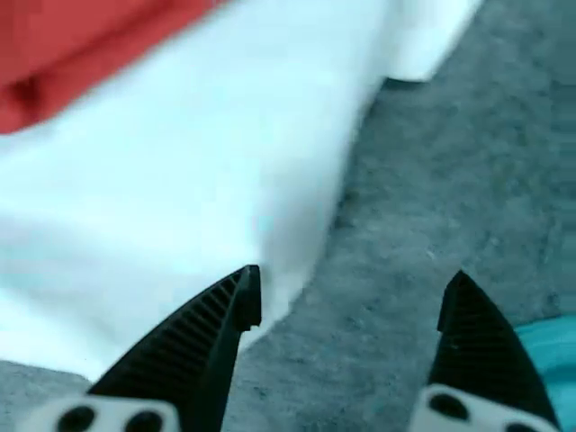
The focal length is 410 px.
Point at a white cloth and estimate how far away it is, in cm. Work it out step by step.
Pixel: (194, 168)
Endpoints: (161, 45), (302, 286)
Size in the image = √((302 − 161)² + (286 − 45)²) = 279 px
True size ≈ 11.6 cm
Distance from the camera = focal length × true size ÷ size in the image = 410 × 11.6 ÷ 279 = 17.0 cm
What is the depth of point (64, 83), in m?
0.138
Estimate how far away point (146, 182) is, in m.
0.162
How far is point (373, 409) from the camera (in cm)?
23.2
